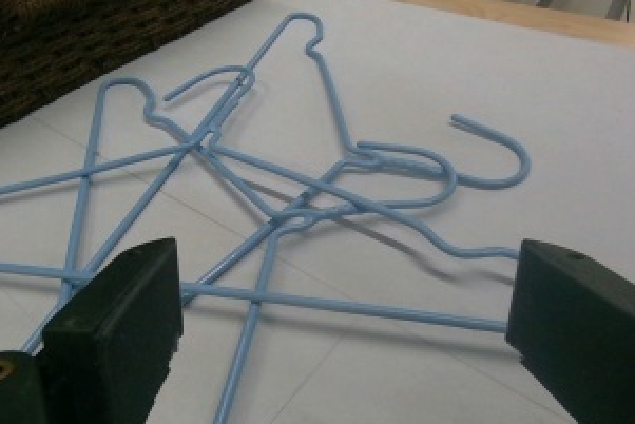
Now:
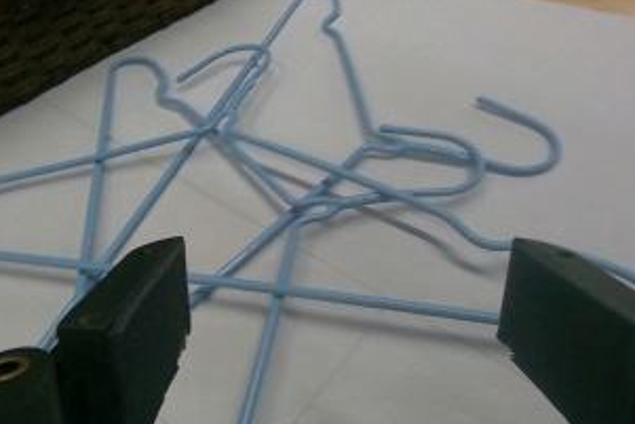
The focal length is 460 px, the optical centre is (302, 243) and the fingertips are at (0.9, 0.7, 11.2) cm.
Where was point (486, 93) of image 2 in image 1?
[459, 112]
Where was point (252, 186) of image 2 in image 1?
[233, 199]
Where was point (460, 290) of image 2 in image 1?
[433, 296]
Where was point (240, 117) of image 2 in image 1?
[224, 134]
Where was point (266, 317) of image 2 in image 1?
[243, 323]
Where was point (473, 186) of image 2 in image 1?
[446, 198]
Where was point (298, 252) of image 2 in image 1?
[276, 261]
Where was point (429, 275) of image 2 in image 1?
[402, 283]
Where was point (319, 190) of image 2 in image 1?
[298, 203]
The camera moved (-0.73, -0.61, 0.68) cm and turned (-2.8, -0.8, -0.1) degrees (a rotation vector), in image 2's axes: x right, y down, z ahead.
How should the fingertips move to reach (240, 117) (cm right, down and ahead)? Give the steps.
Match in image 1: (224, 134)
Lens distortion: small
With the camera's turn undone = (224, 134) rotated by (2.8, 0.8, 0.1) degrees = (230, 110)
Shift in x = 230 - 240 = -10 px
Pixels from centre = 230 - 302 = -72 px
Depth = (focal length · move right - pixels from centre · move ahead) / shift = (460 · (-0.73) - (-72) · 0.68) / (-10) = (-335.8 - (-48.96)) / (-10) = -286.84 / (-10) = 28.7 cm
Right of the camera = (x - centre x) · depth / focal length = (240 - 302) · 28.7 / 460 = -3.9 cm
Down from the camera = (y - centre y) · depth / focal length = (117 - 243) · 28.7 / 460 = -7.9 cm
From the fingertips = (right, down, depth) - fingertips = (-3.9, -7.9, 28.7) - (0.9, 0.7, 11.2) = (-4.8, -8.6, 17.5) cm
Between the fingers? no
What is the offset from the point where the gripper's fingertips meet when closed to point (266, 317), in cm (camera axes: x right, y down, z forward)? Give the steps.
Match in image 1: (243, 323)
Lens distortion: small
With the camera's turn undone = (243, 323) rotated by (2.8, 0.8, 0.1) degrees = (250, 300)
Shift in y = 300 - 317 = -17 px
Pixels from centre = 300 - 243 = 57 px
Depth = (focal length · move down - pixels from centre · move ahead) / shift = (460 · (-0.61) - 57 · 0.68) / (-17) = (-280.6 - 38.76) / (-17) = -319.36 / (-17) = 18.8 cm
Right of the camera = (x - centre x) · depth / focal length = (266 - 302) · 18.8 / 460 = -1.5 cm
Down from the camera = (y - centre y) · depth / focal length = (317 - 243) · 18.8 / 460 = 3.0 cm
From the fingertips = (right, down, depth) - fingertips = (-1.5, 3.0, 18.8) - (0.9, 0.7, 11.2) = (-2.4, 2.3, 7.6) cm
Between the fingers? no
